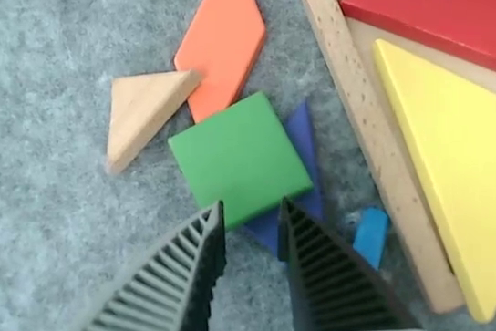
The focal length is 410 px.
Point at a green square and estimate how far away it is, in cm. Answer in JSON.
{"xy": [239, 157], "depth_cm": 14.0}
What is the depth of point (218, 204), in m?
0.124
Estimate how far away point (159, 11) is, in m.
0.171
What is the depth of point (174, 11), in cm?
17.1
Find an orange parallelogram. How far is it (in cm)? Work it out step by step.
Position in the image: (222, 39)
Opposite edges: (188, 29), (255, 61)
Apparent size = √((255 - 188)² + (61 - 29)²) = 74 px
True size ≈ 3.0 cm
Distance from the camera = focal length · true size / apparent size = 410 · 3.0 / 74 = 16.6 cm
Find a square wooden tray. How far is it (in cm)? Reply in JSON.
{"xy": [372, 157], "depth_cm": 14.7}
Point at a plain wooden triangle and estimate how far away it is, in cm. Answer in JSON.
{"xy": [144, 111], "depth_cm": 15.3}
